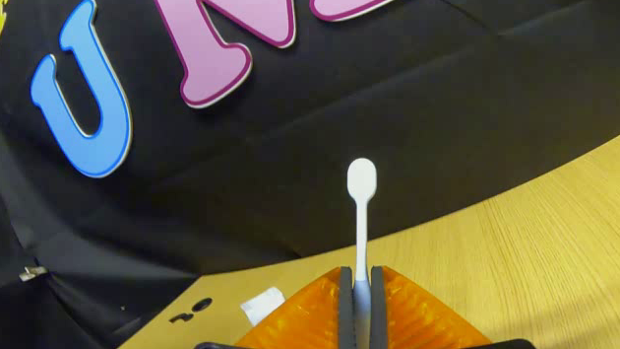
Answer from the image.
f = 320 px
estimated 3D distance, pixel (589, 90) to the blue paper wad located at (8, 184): can't see any blue paper wad
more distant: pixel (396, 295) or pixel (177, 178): pixel (177, 178)
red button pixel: red button not found
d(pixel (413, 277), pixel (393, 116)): 212 millimeters
